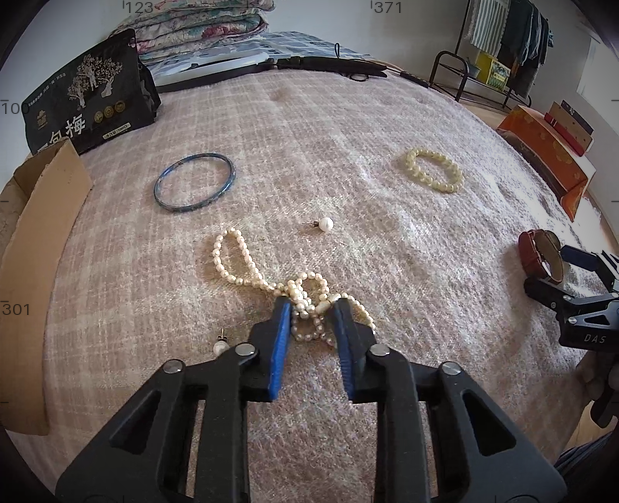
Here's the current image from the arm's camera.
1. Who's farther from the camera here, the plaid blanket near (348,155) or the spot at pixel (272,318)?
The plaid blanket near (348,155).
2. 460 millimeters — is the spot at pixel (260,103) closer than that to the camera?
Yes.
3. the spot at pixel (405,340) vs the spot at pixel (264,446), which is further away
The spot at pixel (405,340).
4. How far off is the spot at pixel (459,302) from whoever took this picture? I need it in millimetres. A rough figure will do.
125 millimeters.
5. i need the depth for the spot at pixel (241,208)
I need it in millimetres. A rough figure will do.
155 millimeters.
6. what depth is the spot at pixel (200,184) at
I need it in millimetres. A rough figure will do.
167 millimeters.
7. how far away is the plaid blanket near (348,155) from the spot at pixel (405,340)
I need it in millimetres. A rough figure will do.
153 millimeters.
